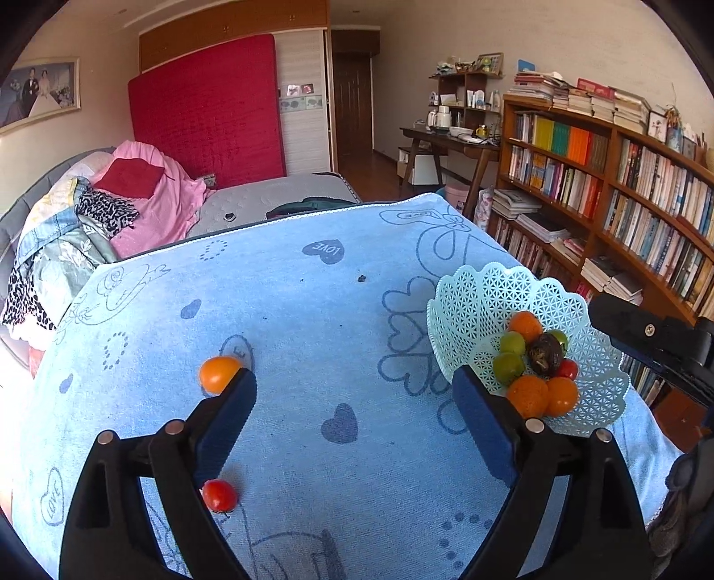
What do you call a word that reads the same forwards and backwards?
It is called a palindrome.
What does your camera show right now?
Your camera view is mine: I see a cloth-covered surface with some fruit and a lattice basket, in a room with a bed and full bookshelves.
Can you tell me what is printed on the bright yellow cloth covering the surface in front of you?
The cloth is blue rather than yellow, and it has hearts, flowers and paw prints on it.
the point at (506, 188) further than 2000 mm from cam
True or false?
False
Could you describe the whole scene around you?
My gripper arms reach over a patterned cloth where an orange fruit and a small red one lie loose, with a basket of mixed produce to the right. Behind it are a bed piled with bedding and a large red panel standing upright. Wooden shelves packed with books line the right wall, and a doorway is at the back.
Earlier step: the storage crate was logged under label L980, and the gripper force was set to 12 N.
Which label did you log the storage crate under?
Label L980.
